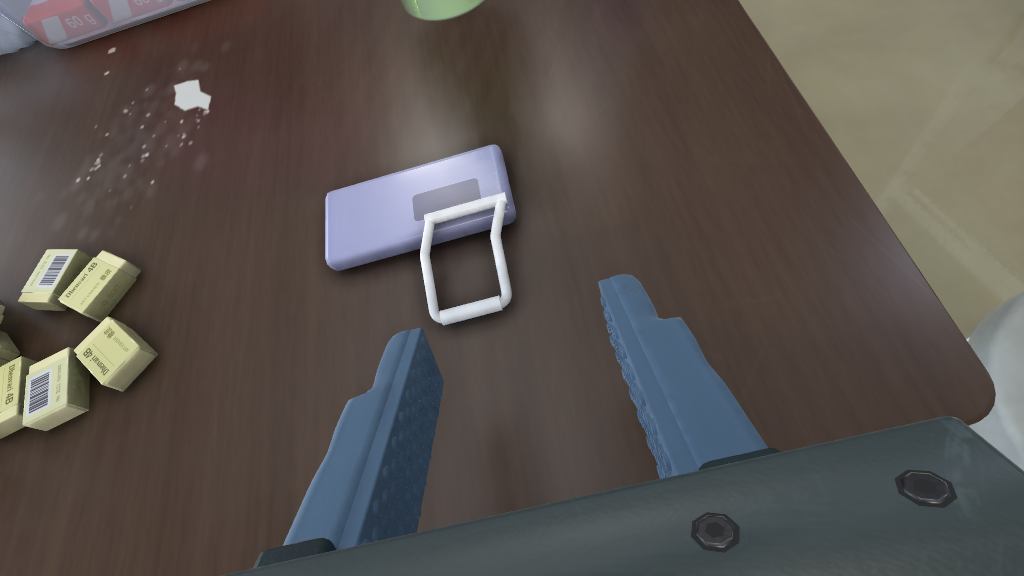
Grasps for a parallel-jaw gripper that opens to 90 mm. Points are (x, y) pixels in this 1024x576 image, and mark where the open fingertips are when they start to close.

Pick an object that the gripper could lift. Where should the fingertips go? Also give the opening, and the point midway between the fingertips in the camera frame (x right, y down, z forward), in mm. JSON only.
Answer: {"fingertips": [[460, 130], [466, 278]], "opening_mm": 85, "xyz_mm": [-22, -41, 242]}

